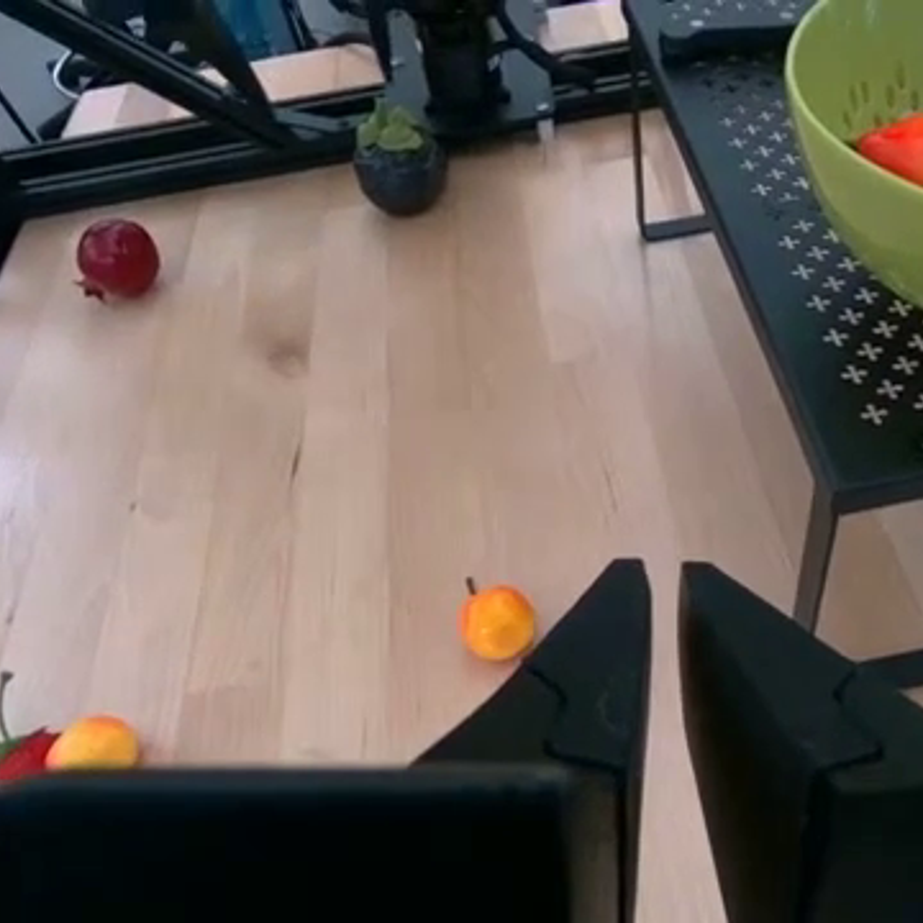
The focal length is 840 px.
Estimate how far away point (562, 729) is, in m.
0.06
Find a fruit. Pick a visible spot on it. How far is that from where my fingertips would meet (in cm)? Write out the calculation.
Where the fingertips would meet: at (671, 600), depth ≈ 10.9 cm
Fruit: at (496, 616), depth ≈ 35.2 cm
Ahead = object depth − fingertip depth = 35.2 − 10.9 = 24.3 cm
Right of the fingertips ≈ -5.0 cm
Down from the fingertips ≈ 4.8 cm
Straight-line distance = √(ahead² + right² + down²) = √(24.3² + (-5.0)² + 4.8²) = 25.3 cm
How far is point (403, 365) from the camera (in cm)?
48.8
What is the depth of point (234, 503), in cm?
43.7
